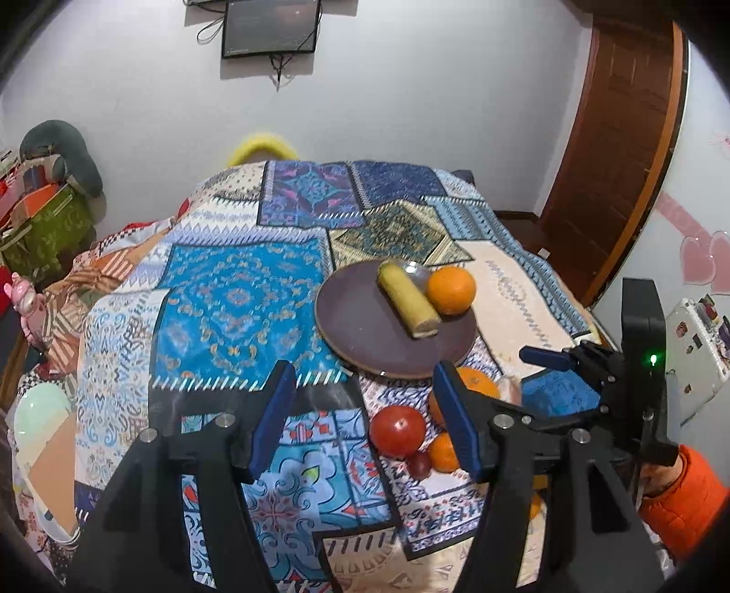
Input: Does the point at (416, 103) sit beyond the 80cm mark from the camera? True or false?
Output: true
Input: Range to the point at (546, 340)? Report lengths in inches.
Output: 13.4in
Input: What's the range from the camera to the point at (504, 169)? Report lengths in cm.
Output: 162.8cm
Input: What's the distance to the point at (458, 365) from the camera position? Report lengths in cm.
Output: 29.5cm
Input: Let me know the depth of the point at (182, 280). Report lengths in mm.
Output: 315mm
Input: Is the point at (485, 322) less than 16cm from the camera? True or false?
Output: false
